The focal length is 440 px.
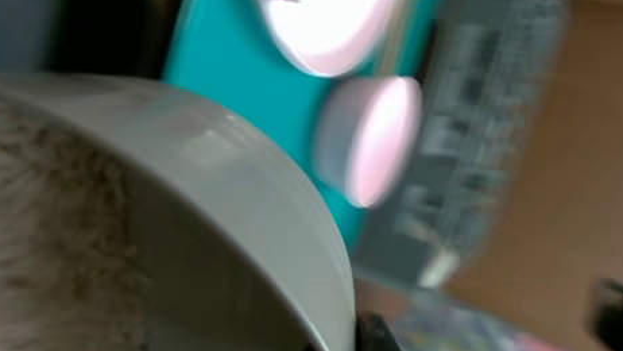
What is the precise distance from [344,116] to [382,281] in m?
0.253

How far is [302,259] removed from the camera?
0.067 metres

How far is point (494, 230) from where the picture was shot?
1.040 m

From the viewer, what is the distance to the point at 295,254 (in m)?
0.066

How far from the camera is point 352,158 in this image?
13.27 inches

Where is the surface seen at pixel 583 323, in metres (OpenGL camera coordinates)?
(0.617, -0.336, -0.934)

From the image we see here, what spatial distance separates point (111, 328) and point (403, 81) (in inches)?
12.54

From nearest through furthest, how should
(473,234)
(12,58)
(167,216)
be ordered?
(167,216), (12,58), (473,234)

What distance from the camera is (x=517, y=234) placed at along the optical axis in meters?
1.013

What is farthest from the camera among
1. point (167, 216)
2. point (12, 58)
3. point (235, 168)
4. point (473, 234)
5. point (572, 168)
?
point (572, 168)

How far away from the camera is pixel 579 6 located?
96.5cm

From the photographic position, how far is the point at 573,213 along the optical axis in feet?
3.131

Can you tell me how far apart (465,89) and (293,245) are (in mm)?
460

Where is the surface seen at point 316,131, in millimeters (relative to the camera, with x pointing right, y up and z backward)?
(5, 36, -364)

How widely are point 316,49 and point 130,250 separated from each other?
9.02 inches

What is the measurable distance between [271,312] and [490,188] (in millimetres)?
882

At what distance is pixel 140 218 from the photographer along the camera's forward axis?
113mm

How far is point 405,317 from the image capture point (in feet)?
3.755

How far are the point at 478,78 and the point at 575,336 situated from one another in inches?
30.98

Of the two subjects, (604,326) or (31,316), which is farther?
(604,326)

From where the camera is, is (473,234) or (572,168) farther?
(572,168)

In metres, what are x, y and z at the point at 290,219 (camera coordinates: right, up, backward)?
(-0.003, -0.007, -0.073)

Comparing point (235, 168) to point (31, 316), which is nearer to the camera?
point (235, 168)
